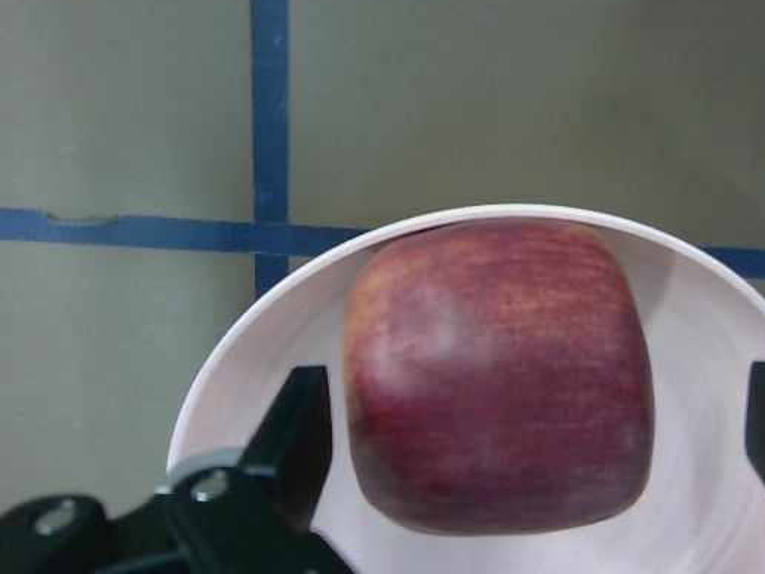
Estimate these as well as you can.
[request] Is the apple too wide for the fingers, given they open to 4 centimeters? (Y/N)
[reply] Y
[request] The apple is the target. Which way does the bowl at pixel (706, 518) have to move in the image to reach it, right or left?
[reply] left
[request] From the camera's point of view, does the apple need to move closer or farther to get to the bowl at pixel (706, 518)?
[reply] farther
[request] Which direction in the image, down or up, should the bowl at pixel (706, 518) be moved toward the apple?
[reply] up
